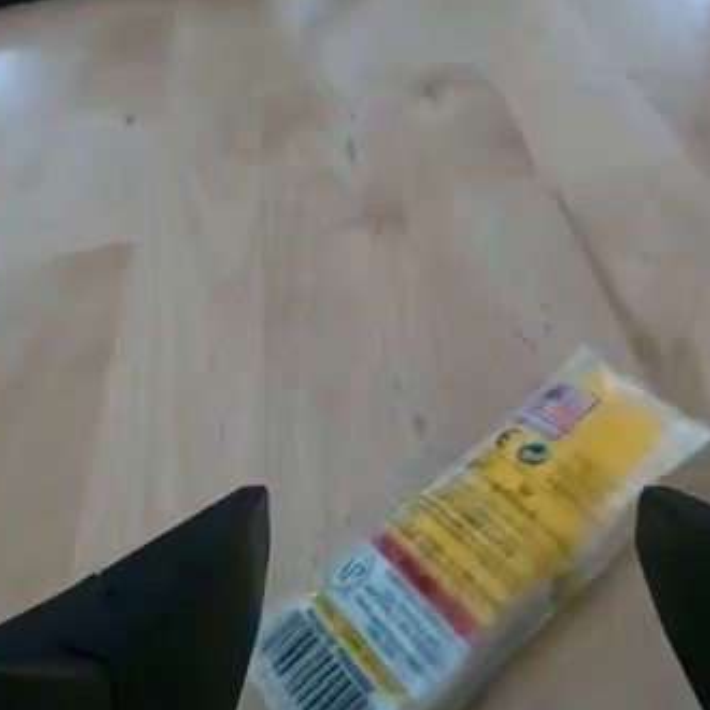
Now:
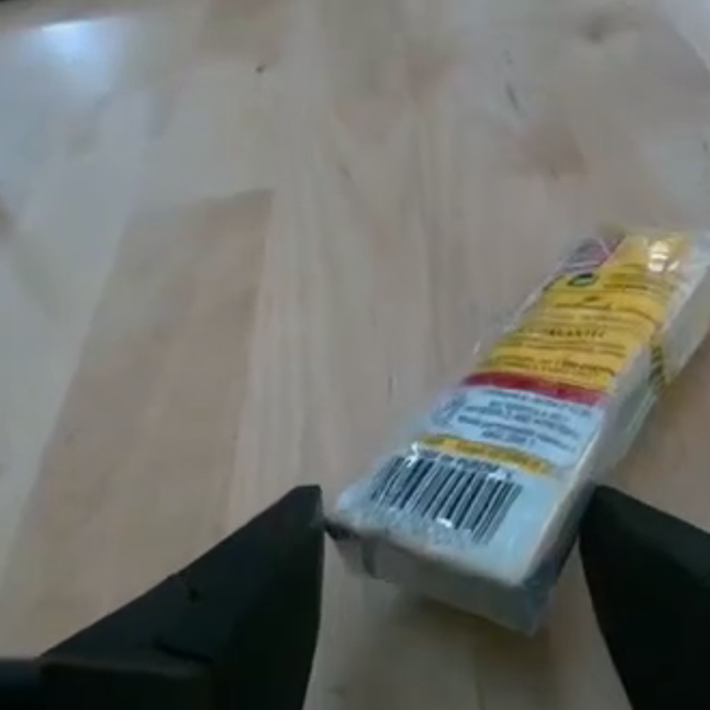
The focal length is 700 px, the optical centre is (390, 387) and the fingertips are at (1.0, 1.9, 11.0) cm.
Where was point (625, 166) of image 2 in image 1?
[440, 223]
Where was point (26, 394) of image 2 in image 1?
out of view
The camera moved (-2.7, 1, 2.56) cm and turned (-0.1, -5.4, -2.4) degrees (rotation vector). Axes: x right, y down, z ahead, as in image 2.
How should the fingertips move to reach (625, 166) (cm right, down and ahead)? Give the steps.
Same point in image 1: (440, 223)
Lens distortion: small
Corrected for the turn = (440, 223) rotated by (0.1, 5.4, 2.4) degrees = (514, 223)
Disparity in x = 514 - 625 = -111 px
Pixels from centre = 514 - 390 = 124 px
Depth = (focal length × move right - pixels from centre × move ahead) / disparity = (700 × (-2.7) - 124 × 2.56) / (-111) = (-1890 - 317.44) / (-111) = -2207.44 / (-111) = 19.9 cm
Right of the camera = (x - centre x) × depth / focal length = (625 - 390) × 19.9 / 700 = 6.7 cm
Down from the camera = (y - centre y) × depth / focal length = (166 - 387) × 19.9 / 700 = -6.3 cm
Offset = (right, down, depth) - fingertips = (6.7, -6.3, 19.9) - (1.0, 1.9, 11.0) = (5.7, -8.2, 8.9) cm
Between the fingers? no
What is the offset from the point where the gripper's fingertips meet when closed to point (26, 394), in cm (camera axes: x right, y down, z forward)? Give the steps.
Same point in image 1: out of view, so can't triangulate
Estimated depth ≈ 18.0 cm
Right of the camera = (x - centre x) × depth / focal length = (26 - 390) × 18.0 / 700 = -9.4 cm
Down from the camera = (y - centre y) × depth / focal length = (394 - 387) × 18.0 / 700 = 0.2 cm
Offset = (right, down, depth) - fingertips = (-9.4, 0.2, 18.0) - (1.0, 1.9, 11.0) = (-10.4, -1.7, 7.0) cm
Between the fingers? no
